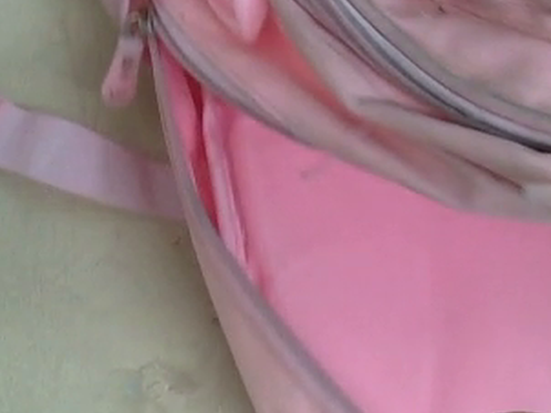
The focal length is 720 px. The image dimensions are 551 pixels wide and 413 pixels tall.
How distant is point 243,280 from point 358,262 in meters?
0.071

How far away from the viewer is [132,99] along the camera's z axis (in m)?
0.311

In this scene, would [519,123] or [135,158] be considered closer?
[519,123]

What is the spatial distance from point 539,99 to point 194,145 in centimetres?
13.7

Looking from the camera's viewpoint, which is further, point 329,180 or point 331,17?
point 329,180

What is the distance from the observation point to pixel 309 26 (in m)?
0.236

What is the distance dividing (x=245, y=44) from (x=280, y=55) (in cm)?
1.4

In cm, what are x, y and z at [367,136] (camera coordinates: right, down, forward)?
(3.1, -2.3, 23.7)

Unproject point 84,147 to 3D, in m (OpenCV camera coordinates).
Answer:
(-0.079, -0.025, 0.297)

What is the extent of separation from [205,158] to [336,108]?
7.2 cm

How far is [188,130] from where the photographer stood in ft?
0.938

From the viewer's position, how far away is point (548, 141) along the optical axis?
0.206 meters

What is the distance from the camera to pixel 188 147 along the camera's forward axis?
0.285m

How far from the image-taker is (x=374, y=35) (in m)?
0.224

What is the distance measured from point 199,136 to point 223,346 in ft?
0.281

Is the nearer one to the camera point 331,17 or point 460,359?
point 331,17

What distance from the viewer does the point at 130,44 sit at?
0.282 m

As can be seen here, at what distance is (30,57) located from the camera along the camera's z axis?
302 mm

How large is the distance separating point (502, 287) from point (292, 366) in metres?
0.132

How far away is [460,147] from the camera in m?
0.216

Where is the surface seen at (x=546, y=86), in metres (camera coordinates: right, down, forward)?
(0.078, -0.034, 0.205)
